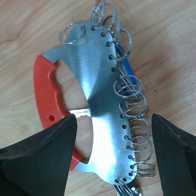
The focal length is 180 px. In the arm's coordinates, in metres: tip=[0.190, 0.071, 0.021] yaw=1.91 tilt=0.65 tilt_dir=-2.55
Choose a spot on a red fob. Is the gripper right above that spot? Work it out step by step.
Red fob: pixel (45, 90)
Spot straight below the gripper: (109, 114)
Gap right in the picture ≈ -0.063 m
Gap up in the picture ≈ 0.020 m
Picture right, in the arm's axes = (cos(yaw), sin(yaw)) = (cos(1.91), sin(1.91)) = (-0.333, 0.943)
Picture up, in the arm's axes = (-sin(yaw), cos(yaw)) = (-0.943, -0.333)
Move = gap right × picture right + gap up × picture up = -0.063 × (-0.333, 0.943) + 0.020 × (-0.943, -0.333) = (0.002, -0.066) m
New position = tip + move = (0.190, 0.071) + (0.002, -0.066) = (0.192, 0.005) m
Distance to move = √(0.002² + (-0.066)²) = 0.066 m
Lined up (within 0.02 m)? 0.066 ≥ 0.02, so no
